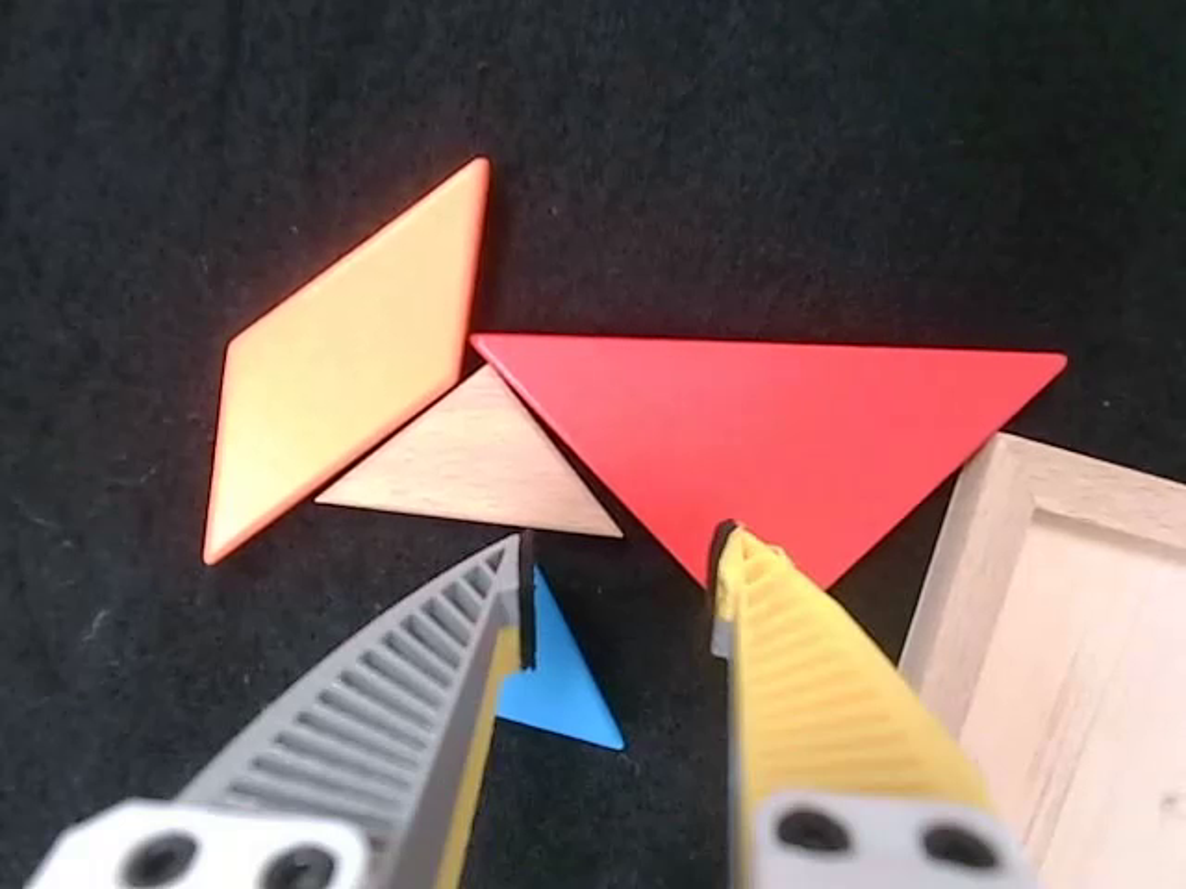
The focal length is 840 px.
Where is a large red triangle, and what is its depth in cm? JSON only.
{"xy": [779, 436], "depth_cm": 13.3}
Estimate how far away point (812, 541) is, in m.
0.134
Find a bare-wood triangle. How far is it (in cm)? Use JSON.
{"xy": [475, 476], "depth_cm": 13.1}
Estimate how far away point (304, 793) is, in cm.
8.1
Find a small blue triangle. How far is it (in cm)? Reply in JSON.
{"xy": [556, 697], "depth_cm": 13.3}
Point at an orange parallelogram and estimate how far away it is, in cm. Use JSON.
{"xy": [343, 362], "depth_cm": 12.7}
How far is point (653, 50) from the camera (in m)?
0.134
